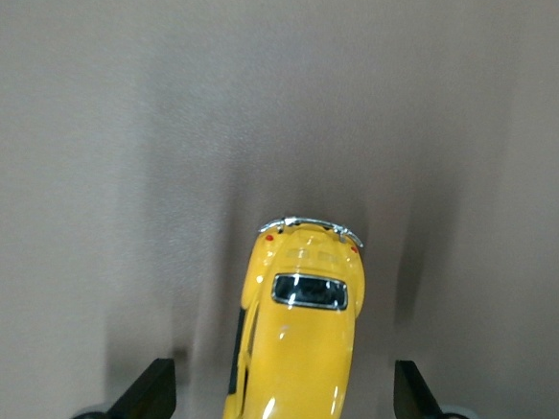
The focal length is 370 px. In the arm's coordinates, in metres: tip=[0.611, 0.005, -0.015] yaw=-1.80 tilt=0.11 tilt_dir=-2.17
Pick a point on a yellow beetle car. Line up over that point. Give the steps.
Yellow beetle car: pixel (298, 349)
Going straight down, the gripper lands at: (286, 368)
Error right in the picture ≈ 0.002 m
Error up in the picture ≈ 0.029 m
Picture right, in the arm's axes = (cos(yaw), sin(yaw)) = (cos(-1.80), sin(-1.80)) = (-0.227, -0.974)
Picture up, in the arm's axes = (-sin(yaw), cos(yaw)) = (0.974, -0.227)
Move = error right × picture right + error up × picture up = 0.002 × (-0.227, -0.974) + 0.029 × (0.974, -0.227) = (0.028, -0.009) m
Target = tip + move = (0.611, 0.005) + (0.028, -0.009) = (0.639, -0.004) m
Length of the move = √(0.028² + (-0.009)²) = 0.029 m
Already lined up (within 0.02 m)? 0.029 ≥ 0.02, so no
